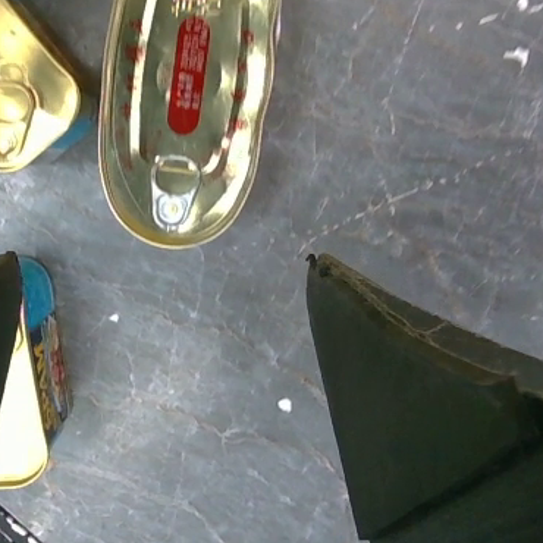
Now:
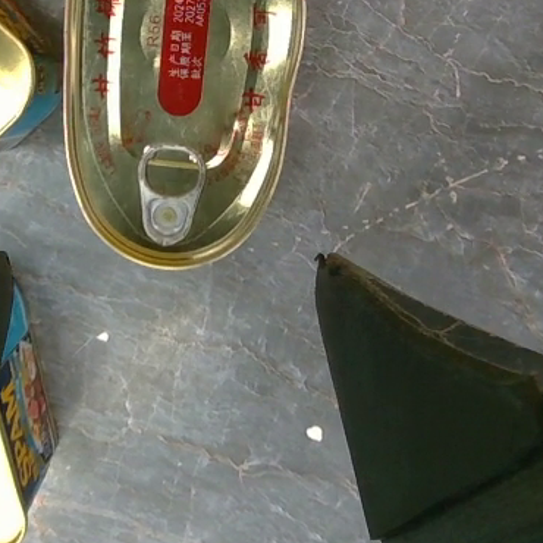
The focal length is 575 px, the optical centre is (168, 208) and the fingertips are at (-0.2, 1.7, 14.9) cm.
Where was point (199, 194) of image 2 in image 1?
[195, 193]
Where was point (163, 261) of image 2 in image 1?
[167, 243]
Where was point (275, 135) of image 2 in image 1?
[251, 151]
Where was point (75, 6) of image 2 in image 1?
[111, 54]
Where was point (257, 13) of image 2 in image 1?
[240, 64]
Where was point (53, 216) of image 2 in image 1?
[80, 217]
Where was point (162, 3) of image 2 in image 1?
[172, 54]
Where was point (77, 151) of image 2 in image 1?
[106, 158]
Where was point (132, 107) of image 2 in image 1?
[148, 127]
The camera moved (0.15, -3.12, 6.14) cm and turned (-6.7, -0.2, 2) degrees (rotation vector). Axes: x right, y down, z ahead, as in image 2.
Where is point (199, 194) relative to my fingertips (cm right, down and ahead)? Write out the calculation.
Match in image 1: (195, 193)
Lens distortion: small
Corrected for the turn = (195, 193) rotated by (6.7, 0.2, -2) degrees = (196, 124)
Parallax in y = 124 - 194 = -70 px
Pixels from centre = 124 - 208 = -84 px
Depth = (focal length * move down - pixels from centre * move ahead) / parallax = (575 * (-3.12) - (-84) * 6.14) / (-70) = (-1794 - (-515.76)) / (-70) = -1278.24 / (-70) = 18.3 cm
Right of the camera = (x - centre x) * depth / focal length = (199 - 168) * 18.3 / 575 = 1.0 cm
Down from the camera = (y - centre y) * depth / focal length = (194 - 208) * 18.3 / 575 = -0.4 cm
From the fingertips = (right, down, depth) - fingertips = (1.0, -0.4, 18.3) - (-0.2, 1.7, 14.9) = (1.2, -2.1, 3.4) cm
Is that point where the fingertips would close? no
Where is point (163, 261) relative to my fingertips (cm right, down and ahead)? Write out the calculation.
Match in image 1: (167, 243)
Lens distortion: small
Corrected for the turn = (167, 243) rotated by (6.7, 0.2, -2) degrees = (169, 176)
Parallax in y = 176 - 261 = -85 px
Pixels from centre = 176 - 208 = -32 px
Depth = (focal length * move down - pixels from centre * move ahead) / parallax = (575 * (-3.12) - (-32) * 6.14) / (-85) = (-1794 - (-196.48)) / (-85) = -1597.52 / (-85) = 18.8 cm
Right of the camera = (x - centre x) * depth / focal length = (163 - 168) * 18.8 / 575 = -0.2 cm
Down from the camera = (y - centre y) * depth / focal length = (261 - 208) * 18.8 / 575 = 1.7 cm
From the fingertips = (right, down, depth) - fingertips = (-0.2, 1.7, 18.8) - (-0.2, 1.7, 14.9) = (0.0, 0.0, 3.9) cm
Is that point where the fingertips would close? no
